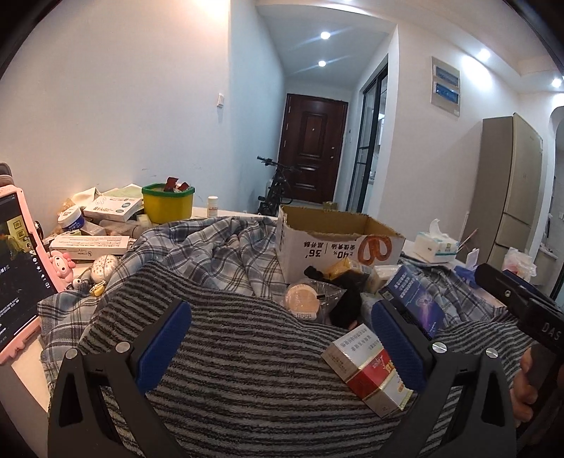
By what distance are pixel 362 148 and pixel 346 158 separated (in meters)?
0.871

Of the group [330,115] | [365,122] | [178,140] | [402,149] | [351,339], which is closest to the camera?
[351,339]

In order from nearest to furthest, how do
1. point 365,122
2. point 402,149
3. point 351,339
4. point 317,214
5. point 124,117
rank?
point 351,339, point 317,214, point 124,117, point 402,149, point 365,122

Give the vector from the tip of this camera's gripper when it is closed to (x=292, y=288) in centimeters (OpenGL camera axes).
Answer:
(1.2, -2.3, -11.5)

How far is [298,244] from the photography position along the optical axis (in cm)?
31.8

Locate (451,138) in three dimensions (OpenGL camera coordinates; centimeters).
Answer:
(142.9, 83.7, -125.7)

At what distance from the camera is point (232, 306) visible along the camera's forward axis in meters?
0.213

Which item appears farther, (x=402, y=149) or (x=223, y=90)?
(x=402, y=149)

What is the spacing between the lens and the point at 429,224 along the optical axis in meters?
1.550

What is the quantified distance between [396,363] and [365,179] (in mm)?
2680

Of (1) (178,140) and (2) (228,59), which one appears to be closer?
(1) (178,140)

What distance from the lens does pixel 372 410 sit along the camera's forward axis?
121 mm

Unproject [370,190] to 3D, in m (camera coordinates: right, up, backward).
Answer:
(1.076, 0.573, -2.433)

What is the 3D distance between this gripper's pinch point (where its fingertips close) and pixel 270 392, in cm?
8.0

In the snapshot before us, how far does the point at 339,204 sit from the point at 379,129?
168.8 centimetres

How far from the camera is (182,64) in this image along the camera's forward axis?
2.332 ft

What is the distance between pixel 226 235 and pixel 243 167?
182.6cm

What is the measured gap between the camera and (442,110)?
1.186m

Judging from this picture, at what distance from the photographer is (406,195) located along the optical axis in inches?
59.26

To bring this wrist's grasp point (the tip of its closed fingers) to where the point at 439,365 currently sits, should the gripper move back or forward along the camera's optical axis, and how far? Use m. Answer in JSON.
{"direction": "back", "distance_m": 0.081}

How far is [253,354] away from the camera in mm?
160

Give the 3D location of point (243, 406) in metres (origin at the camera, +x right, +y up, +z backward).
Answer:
(-0.027, -0.119, -0.117)

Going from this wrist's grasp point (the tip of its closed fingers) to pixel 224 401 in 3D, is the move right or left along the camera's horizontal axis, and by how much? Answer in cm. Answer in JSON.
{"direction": "left", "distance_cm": 4.1}

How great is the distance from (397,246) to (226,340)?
1.035ft

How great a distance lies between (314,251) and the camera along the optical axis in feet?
1.070

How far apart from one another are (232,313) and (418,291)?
0.225m

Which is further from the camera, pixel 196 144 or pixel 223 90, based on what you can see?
pixel 223 90
